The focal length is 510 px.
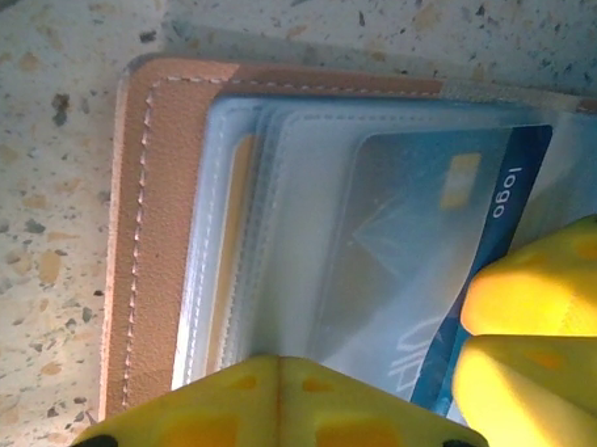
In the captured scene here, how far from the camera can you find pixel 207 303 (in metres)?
0.083

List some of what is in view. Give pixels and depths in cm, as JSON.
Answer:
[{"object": "card holder", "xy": [160, 224], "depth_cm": 7.5}]

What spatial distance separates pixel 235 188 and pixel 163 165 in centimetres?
1.1

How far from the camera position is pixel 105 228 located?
0.077 m

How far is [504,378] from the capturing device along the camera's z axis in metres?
0.090

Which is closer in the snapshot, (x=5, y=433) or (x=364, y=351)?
(x=5, y=433)

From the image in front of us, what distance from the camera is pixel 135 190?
72mm

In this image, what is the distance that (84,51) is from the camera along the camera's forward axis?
0.064 metres

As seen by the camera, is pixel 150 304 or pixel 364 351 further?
pixel 364 351

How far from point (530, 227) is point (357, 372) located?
0.055 metres

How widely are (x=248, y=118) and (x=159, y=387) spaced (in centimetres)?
5.0

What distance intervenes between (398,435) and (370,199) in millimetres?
38

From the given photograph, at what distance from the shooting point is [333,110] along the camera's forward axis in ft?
0.252

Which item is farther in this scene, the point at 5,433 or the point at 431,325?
the point at 431,325

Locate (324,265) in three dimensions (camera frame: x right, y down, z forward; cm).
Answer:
(0.4, 0.7, 9.0)

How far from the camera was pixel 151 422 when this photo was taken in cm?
6.7

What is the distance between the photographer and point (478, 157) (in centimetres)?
10.2

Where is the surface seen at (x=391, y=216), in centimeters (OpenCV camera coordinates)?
(1.7, -0.1, 9.5)
